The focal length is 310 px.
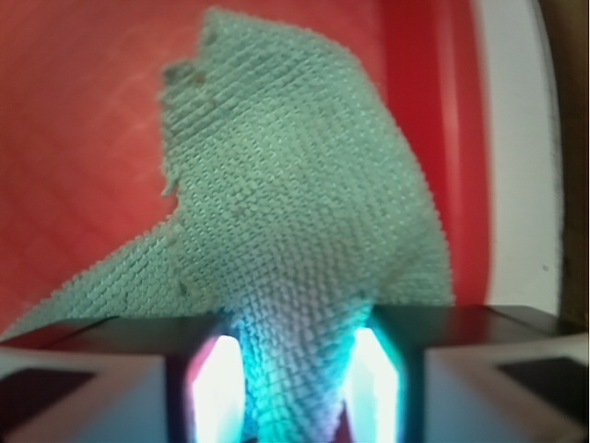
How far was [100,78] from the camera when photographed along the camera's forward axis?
7.3cm

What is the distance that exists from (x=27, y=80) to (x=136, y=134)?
0.032 meters

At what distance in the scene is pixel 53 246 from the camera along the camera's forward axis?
0.073 m

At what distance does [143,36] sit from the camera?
2.93 inches

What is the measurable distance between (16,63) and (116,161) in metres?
0.038

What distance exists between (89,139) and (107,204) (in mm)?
17

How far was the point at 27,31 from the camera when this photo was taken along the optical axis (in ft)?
0.227

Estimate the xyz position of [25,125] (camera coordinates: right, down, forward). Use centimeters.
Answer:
(-6.5, -2.6, 7.1)

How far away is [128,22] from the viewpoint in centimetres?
7.4

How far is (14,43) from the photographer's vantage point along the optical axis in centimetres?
6.9

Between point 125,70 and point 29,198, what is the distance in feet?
0.134

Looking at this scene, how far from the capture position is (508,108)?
92 millimetres

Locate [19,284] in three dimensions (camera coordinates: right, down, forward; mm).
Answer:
(-67, 15, 73)

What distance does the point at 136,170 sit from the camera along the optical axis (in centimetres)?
7.3

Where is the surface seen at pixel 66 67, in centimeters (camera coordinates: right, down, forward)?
(-5.4, -4.0, 7.2)

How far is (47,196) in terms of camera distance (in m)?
0.073

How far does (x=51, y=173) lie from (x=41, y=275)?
0.085 feet
